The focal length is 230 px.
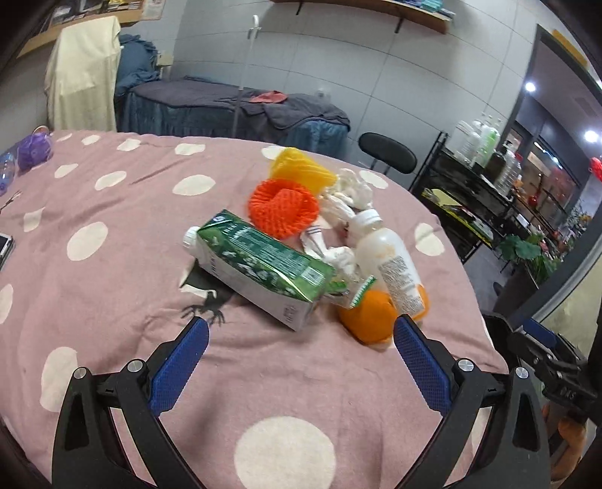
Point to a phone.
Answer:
(3,244)

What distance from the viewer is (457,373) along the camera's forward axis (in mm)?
60

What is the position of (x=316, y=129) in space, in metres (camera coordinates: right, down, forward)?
(0.058, -0.488, 0.821)

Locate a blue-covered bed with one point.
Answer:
(234, 109)

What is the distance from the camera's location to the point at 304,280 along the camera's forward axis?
0.167 meters

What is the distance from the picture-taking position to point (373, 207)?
37.2cm

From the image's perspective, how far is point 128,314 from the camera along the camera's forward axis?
0.156m

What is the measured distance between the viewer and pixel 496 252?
2745mm

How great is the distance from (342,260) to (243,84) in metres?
1.808

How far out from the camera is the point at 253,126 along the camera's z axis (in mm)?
720

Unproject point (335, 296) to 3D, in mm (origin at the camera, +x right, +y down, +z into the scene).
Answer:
(33, 43, 220)

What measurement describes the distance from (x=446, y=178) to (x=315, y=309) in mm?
742

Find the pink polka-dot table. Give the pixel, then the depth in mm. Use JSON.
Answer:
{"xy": [113, 301], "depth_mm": 162}

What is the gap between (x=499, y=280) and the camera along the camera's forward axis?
84.97 inches

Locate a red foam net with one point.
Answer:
[282,207]

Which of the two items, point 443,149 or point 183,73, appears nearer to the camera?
point 443,149

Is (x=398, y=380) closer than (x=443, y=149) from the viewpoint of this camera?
Yes

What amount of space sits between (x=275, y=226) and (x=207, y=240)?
9.9 centimetres

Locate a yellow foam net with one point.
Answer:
(301,169)

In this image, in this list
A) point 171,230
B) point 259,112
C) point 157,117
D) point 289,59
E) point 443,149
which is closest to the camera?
point 171,230

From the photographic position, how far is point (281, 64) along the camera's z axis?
46.81 inches

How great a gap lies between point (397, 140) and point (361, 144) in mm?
251

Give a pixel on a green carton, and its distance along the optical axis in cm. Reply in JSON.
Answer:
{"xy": [259, 263], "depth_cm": 17.1}
